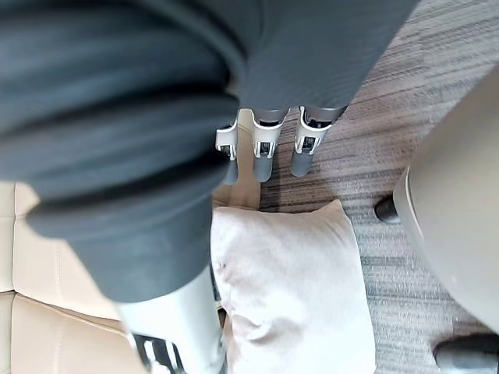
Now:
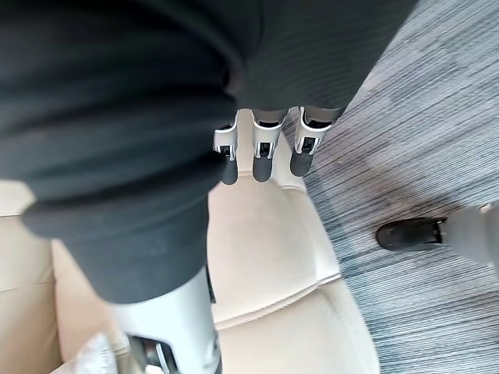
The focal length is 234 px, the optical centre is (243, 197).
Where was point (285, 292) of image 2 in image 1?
hidden
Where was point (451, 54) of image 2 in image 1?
[422, 51]
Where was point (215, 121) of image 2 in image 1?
on the gripper
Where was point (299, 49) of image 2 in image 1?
on the gripper
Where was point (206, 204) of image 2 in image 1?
on the gripper
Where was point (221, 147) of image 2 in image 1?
on the gripper
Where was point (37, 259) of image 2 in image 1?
out of view
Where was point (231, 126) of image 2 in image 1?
on the gripper
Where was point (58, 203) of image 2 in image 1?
on the gripper
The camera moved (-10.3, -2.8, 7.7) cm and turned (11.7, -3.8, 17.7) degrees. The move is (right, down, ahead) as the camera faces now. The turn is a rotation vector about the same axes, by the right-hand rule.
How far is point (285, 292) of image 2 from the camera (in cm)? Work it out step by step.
Same point in image 1: hidden, so can't triangulate
Depth ≈ 29.6 cm
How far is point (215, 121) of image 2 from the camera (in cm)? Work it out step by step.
Same point in image 1: it moves with the camera, so can't triangulate
Depth ≈ 5.8 cm
